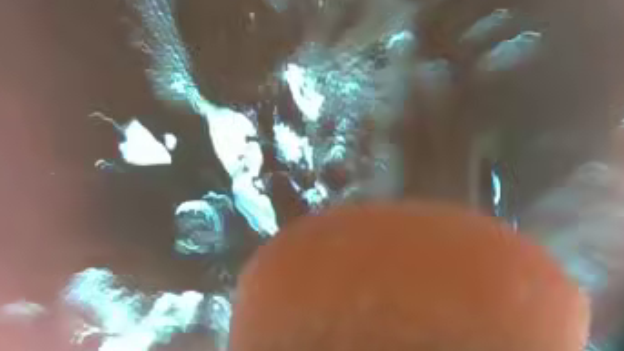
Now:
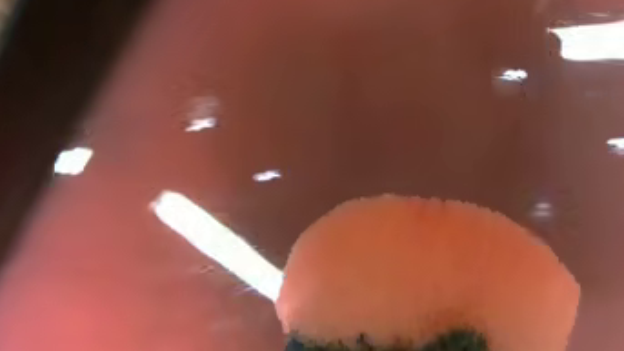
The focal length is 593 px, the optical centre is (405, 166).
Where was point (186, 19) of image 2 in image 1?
out of view
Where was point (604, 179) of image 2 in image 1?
[537, 32]
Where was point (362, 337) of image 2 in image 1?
moved
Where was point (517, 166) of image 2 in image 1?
[420, 36]
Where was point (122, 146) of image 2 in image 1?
out of view
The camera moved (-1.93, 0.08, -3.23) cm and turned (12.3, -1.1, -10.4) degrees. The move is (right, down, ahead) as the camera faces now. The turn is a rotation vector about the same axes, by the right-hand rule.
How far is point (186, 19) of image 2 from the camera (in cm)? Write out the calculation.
Same point in image 1: out of view, so can't triangulate
Estimated depth ≈ 12.9 cm
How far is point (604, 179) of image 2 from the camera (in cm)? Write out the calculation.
Same point in image 1: (537, 32)
Lens distortion: small
Corrected for the turn = (537, 32) rotated by (-12.3, 1.1, 10.4) degrees = (556, 187)
Shift in x = 556 - 604 = -48 px
Pixels from centre = 556 - 405 = 151 px
Depth = (focal length × move right - pixels from centre × move ahead) / shift = (593 × (-1.93) - 151 × (-3.23)) / (-48) = (-1144.49 - (-487.73)) / (-48) = -656.76 / (-48) = 13.7 cm
